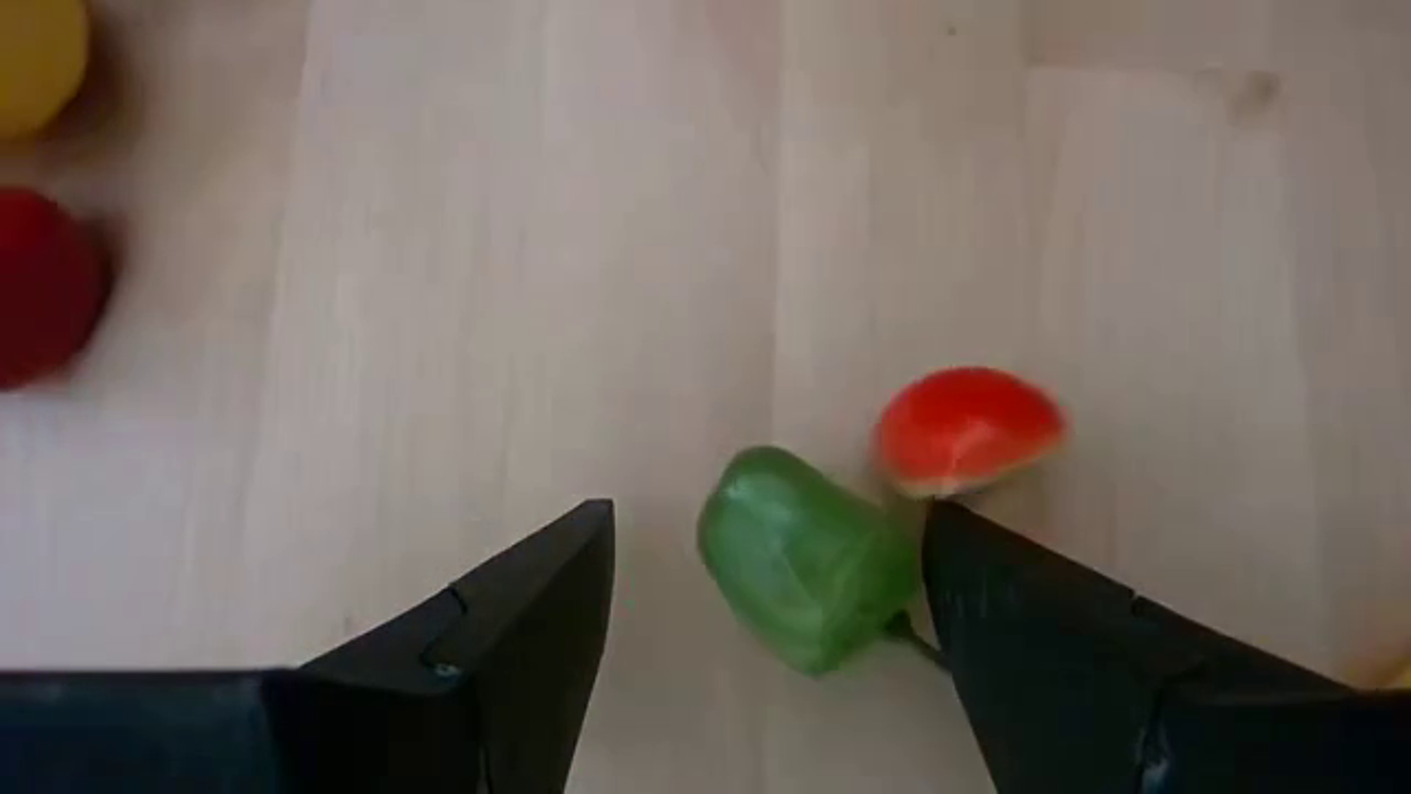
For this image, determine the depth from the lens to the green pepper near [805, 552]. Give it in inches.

4.0 in

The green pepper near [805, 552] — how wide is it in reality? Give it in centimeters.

3.2 cm

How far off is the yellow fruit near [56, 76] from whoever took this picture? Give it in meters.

0.120 m

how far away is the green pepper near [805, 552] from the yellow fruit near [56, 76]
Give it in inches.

5.8 in

